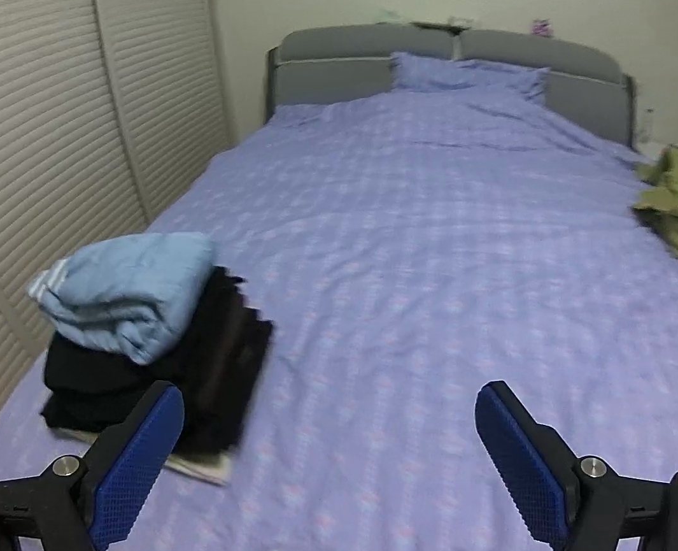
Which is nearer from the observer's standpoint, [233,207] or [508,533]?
[508,533]

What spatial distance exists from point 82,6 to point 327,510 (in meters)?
1.745

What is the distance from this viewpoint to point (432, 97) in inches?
55.70

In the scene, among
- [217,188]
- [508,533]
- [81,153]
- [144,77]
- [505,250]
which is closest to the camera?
[508,533]

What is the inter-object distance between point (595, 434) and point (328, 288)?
1.694ft

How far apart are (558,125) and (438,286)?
108.4 centimetres

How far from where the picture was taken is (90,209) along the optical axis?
1.328 meters

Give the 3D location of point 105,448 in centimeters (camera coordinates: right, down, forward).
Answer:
(-5.7, 4.3, 7.8)

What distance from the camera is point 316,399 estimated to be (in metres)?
0.539

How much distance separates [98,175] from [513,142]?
62.95 inches

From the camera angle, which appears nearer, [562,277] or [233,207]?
[562,277]

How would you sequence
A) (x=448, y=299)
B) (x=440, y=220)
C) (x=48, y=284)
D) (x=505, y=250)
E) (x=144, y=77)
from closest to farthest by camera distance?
1. (x=48, y=284)
2. (x=448, y=299)
3. (x=505, y=250)
4. (x=440, y=220)
5. (x=144, y=77)

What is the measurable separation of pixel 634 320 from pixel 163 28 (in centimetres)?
211.6

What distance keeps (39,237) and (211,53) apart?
1.486 meters

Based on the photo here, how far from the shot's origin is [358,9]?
172.9cm

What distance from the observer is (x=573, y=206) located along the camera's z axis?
913mm

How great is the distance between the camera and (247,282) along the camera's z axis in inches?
29.04

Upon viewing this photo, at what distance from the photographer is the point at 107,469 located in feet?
0.232

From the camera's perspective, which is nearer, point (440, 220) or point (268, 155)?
point (440, 220)

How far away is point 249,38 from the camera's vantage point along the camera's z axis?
1935mm

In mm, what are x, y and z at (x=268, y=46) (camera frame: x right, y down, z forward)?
(-397, -1309, 1952)

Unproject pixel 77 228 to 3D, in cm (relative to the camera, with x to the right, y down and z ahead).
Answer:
(-100.9, -17.8, 126.7)

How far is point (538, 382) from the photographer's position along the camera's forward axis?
0.525 m
